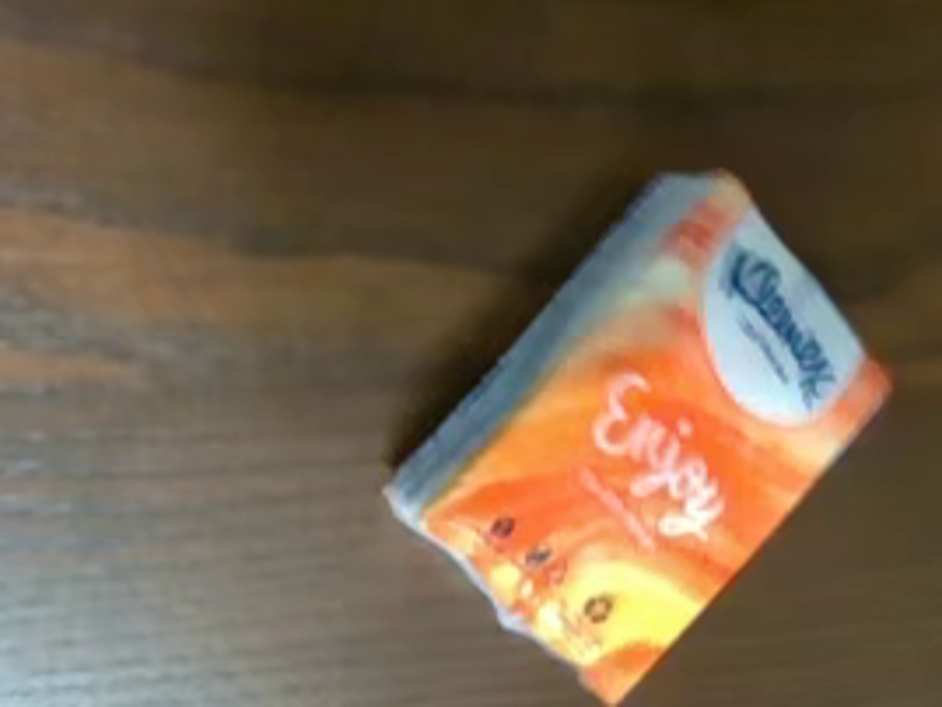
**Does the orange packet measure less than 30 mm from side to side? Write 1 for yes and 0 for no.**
0

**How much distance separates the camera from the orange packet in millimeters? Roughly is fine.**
178

